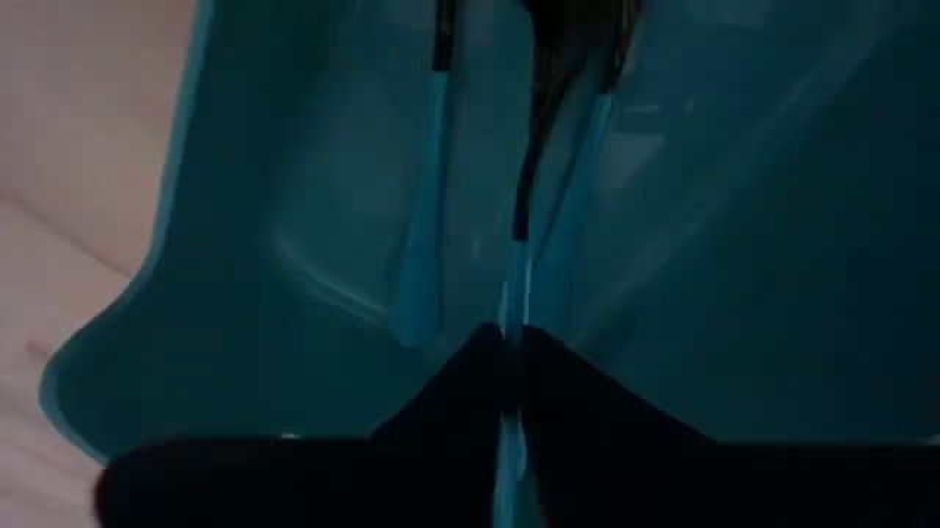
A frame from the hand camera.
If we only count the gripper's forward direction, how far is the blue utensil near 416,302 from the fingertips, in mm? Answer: Close to 60 millimeters.
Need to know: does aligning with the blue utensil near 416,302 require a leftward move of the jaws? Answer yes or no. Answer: Yes
